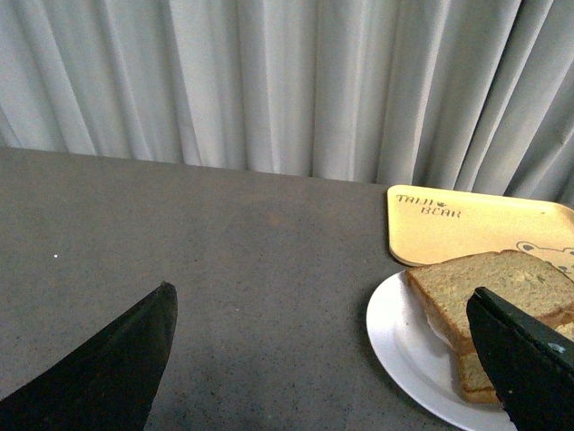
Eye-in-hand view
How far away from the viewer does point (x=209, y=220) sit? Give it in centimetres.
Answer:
It's about 58.5 cm away.
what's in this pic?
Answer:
A dark grey tabletop with bread on a white plate and a yellow board beside it, seen between two black gripper fingers.
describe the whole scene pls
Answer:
A dark grey table sits in front of a pale curtain, with most of its surface empty. On the right, slices of bread rest on a round plate, with a flat yellow board behind it. Two black gripper fingers poke in from the lower left and right.
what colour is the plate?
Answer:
white
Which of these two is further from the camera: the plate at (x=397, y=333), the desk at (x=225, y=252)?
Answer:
The desk sits farther back.
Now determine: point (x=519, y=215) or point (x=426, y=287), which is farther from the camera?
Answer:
point (x=519, y=215)
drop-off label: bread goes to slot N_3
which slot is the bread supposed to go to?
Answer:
slot N_3
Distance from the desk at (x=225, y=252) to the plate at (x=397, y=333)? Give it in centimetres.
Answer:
Somewhere around 25.3 cm.
